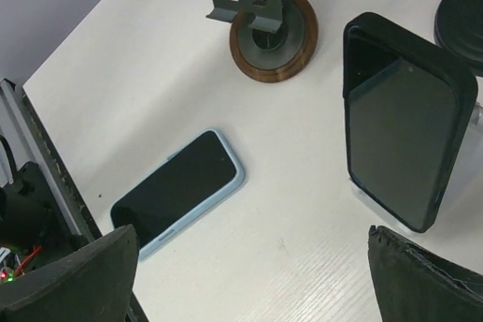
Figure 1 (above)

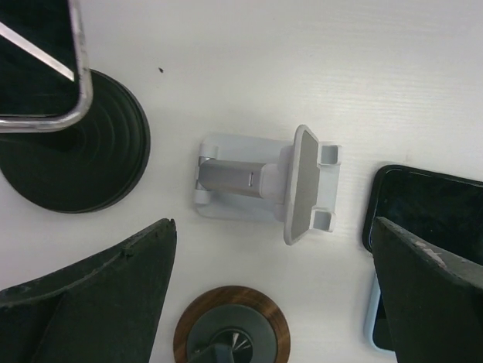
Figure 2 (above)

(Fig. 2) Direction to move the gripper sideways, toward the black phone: right.
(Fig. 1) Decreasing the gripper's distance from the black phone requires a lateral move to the right.
